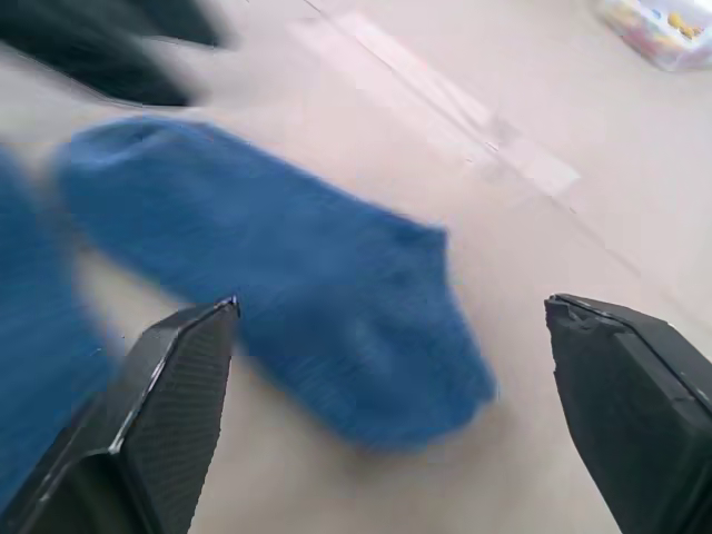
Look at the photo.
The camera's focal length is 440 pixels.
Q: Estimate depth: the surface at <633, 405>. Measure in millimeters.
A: The surface at <633, 405> is at a depth of 67mm.
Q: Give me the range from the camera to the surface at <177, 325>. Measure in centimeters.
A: The surface at <177, 325> sits 7.5cm from the camera.
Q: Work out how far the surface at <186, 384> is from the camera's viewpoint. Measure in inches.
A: The z-distance from the camera to the surface at <186, 384> is 2.8in.
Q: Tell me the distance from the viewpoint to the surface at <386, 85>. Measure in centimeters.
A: Relative to the camera, the surface at <386, 85> sits at a depth of 27.7cm.
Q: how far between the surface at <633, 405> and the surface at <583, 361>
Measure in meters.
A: Taking depth into account, the surface at <633, 405> and the surface at <583, 361> are 0.015m apart.
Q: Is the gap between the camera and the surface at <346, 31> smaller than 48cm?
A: yes
